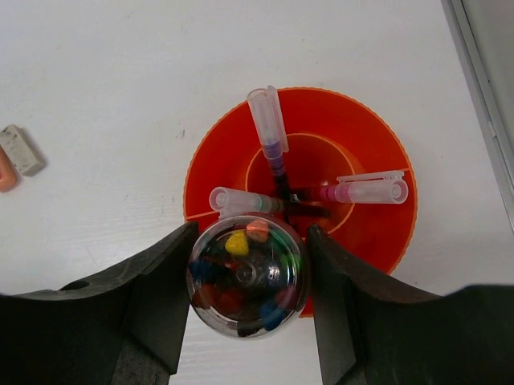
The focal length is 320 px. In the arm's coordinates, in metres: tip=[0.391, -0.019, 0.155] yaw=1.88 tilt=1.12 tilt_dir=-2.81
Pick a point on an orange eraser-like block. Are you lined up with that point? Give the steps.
Orange eraser-like block: at (8, 176)
Going straight down, the gripper lands at: (251, 230)
Error right in the image: about -0.250 m
Error up in the image: about 0.067 m
Image right, in the arm's axes = (cos(yaw), sin(yaw)) = (cos(1.88), sin(1.88)) = (-0.304, 0.953)
Image up, in the arm's axes = (-sin(yaw), cos(yaw)) = (-0.953, -0.304)
Move = error right * image right + error up * image up = -0.250 * (-0.304, 0.953) + 0.067 * (-0.953, -0.304) = (0.012, -0.259) m
New position = tip + move = (0.391, -0.019) + (0.012, -0.259) = (0.403, -0.278) m
Distance to move = sqrt(0.012^2 + (-0.259)^2) = 0.259 m
Lined up (within 0.02 m)? 0.259 >= 0.02, so no
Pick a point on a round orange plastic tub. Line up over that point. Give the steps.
Round orange plastic tub: at (338, 138)
Going straight down, the gripper lands at: (251, 230)
Error right in the image: about 0.056 m
Error up in the image: about 0.077 m
Image right, in the arm's axes = (cos(yaw), sin(yaw)) = (cos(1.88), sin(1.88)) = (-0.304, 0.953)
Image up, in the arm's axes = (-sin(yaw), cos(yaw)) = (-0.953, -0.304)
Move = error right * image right + error up * image up = 0.056 * (-0.304, 0.953) + 0.077 * (-0.953, -0.304) = (-0.090, 0.030) m
New position = tip + move = (0.391, -0.019) + (-0.090, 0.030) = (0.301, 0.011) m
Distance to move = sqrt((-0.090)^2 + 0.030^2) = 0.095 m
Lined up to begin with (within 0.02 m)? 0.095 >= 0.02, so no
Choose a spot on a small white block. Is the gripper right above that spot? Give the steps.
Small white block: at (26, 160)
Going straight down, the gripper lands at: (251, 230)
Error right in the image: about -0.235 m
Error up in the image: about 0.085 m
Image right, in the arm's axes = (cos(yaw), sin(yaw)) = (cos(1.88), sin(1.88)) = (-0.304, 0.953)
Image up, in the arm's axes = (-sin(yaw), cos(yaw)) = (-0.953, -0.304)
Move = error right * image right + error up * image up = -0.235 * (-0.304, 0.953) + 0.085 * (-0.953, -0.304) = (-0.010, -0.250) m
New position = tip + move = (0.391, -0.019) + (-0.010, -0.250) = (0.381, -0.269) m
Distance to move = sqrt((-0.010)^2 + (-0.250)^2) = 0.250 m
Lined up (within 0.02 m)? 0.250 >= 0.02, so no
